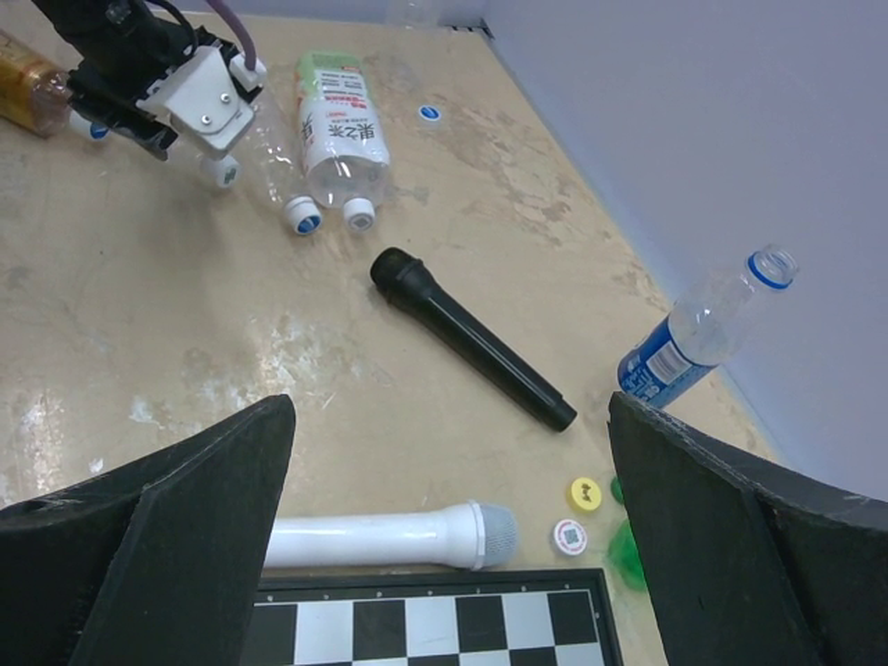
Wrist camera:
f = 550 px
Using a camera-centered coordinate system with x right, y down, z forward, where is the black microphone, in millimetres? (-51, -61, 494)
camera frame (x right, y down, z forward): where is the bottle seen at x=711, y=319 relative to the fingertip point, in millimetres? (184, -33, 239)
